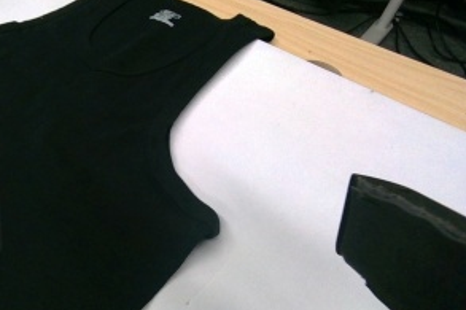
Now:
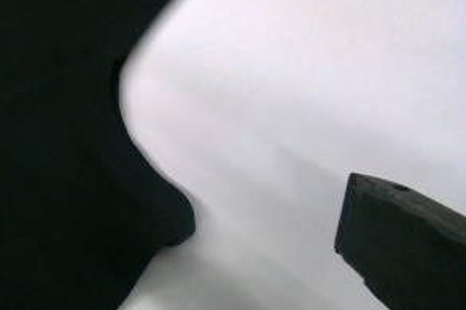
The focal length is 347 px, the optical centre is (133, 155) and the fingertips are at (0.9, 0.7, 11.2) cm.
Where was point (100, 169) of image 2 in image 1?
[160, 191]
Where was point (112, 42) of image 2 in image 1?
[164, 111]
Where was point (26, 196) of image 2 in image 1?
[110, 205]
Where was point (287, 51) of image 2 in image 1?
[276, 131]
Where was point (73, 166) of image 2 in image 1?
[142, 188]
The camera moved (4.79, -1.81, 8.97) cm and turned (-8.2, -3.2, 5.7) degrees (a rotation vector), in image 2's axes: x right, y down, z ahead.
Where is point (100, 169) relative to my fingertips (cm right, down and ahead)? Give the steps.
Same point in image 1: (160, 191)
Lens distortion: small
Without the rotation = (160, 191) rotated by (8.2, 3.2, -5.7) degrees = (180, 138)
Shift in x = 180 - 100 = 80 px
Pixels from centre = 180 - 133 = 47 px
Depth = (focal length * move right - pixels from centre * move ahead) / shift = (347 * 4.79 - 47 * 8.97) / 80 = (1662.13 - 421.59) / 80 = 1240.54 / 80 = 15.5 cm
Right of the camera = (x - centre x) * depth / focal length = (100 - 133) * 15.5 / 347 = -1.5 cm
Down from the camera = (y - centre y) * depth / focal length = (169 - 155) * 15.5 / 347 = 0.6 cm
Offset = (right, down, depth) - fingertips = (-1.5, 0.6, 15.5) - (0.9, 0.7, 11.2) = (-2.4, -0.1, 4.3) cm
Between the fingers? no
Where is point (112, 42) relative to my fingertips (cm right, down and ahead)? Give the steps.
Same point in image 1: (164, 111)
Lens distortion: small
Without the rotation = (164, 111) rotated by (8.2, 3.2, -5.7) degrees = (178, 55)
Shift in x = 178 - 112 = 66 px
Pixels from centre = 178 - 133 = 45 px
Depth = (focal length * move right - pixels from centre * move ahead) / shift = (347 * 4.79 - 45 * 8.97) / 66 = (1662.13 - 403.65) / 66 = 1258.48 / 66 = 19.1 cm
Right of the camera = (x - centre x) * depth / focal length = (112 - 133) * 19.1 / 347 = -1.2 cm
Down from the camera = (y - centre y) * depth / focal length = (42 - 155) * 19.1 / 347 = -6.2 cm
Offset = (right, down, depth) - fingertips = (-1.2, -6.2, 19.1) - (0.9, 0.7, 11.2) = (-2.1, -6.9, 7.9) cm
Between the fingers? no
